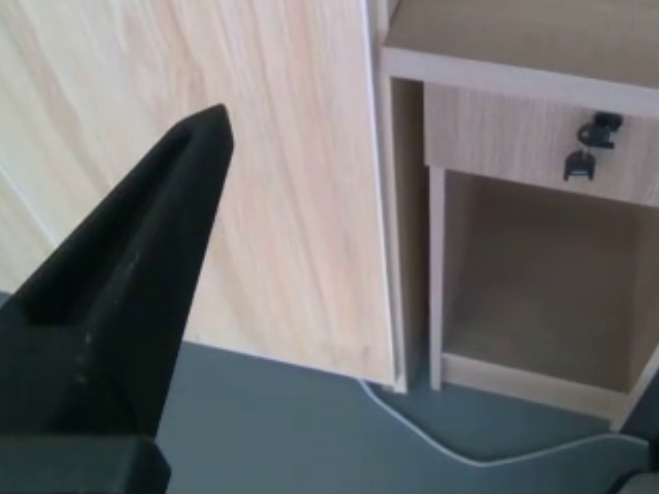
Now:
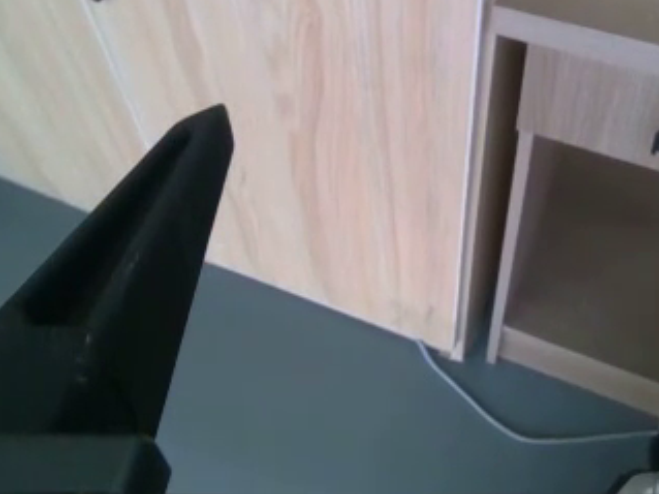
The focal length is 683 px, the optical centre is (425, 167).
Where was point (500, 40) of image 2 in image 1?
[395, 81]
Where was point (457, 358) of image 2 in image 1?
[401, 390]
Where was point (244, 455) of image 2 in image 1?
out of view
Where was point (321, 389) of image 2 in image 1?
[263, 445]
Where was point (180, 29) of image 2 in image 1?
[51, 97]
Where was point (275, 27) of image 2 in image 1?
[154, 87]
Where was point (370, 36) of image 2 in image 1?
[258, 87]
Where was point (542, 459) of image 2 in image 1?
[498, 483]
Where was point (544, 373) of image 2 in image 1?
[490, 392]
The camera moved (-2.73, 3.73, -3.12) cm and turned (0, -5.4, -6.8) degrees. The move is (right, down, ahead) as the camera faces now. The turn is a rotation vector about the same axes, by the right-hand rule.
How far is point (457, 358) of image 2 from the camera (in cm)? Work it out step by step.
Match in image 1: (401, 390)
Lens distortion: small
Without the rotation = (401, 390) rotated by (0, 5.4, 6.8) degrees = (439, 389)
Parallax in y = 389 − 358 = 31 px
Pixels from centre = 389 − 167 = 222 px
Depth = (focal length × move down − pixels from centre × move ahead) / parallax = (683 × 3.73 − 222 × (-3.12)) / 31 = (2547.59 − (-692.64)) / 31 = 3240.23 / 31 = 104.5 cm
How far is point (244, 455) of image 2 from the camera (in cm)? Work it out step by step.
Match in image 1: out of view, so can't triangulate
Depth by eye ≈ 98.5 cm
